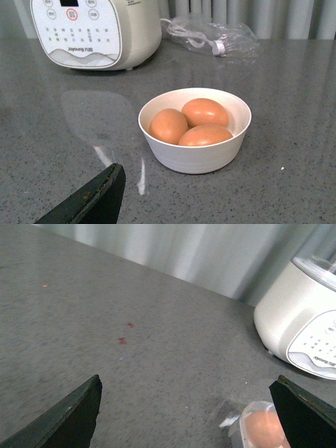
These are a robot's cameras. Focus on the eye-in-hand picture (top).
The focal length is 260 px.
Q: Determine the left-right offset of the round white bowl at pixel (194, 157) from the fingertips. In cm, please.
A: 1.8 left
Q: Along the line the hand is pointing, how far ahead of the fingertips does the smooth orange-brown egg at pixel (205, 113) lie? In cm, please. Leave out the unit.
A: 18.0
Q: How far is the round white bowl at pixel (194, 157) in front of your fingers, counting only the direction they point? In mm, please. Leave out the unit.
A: 110
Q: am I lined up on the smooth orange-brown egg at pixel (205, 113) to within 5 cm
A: no
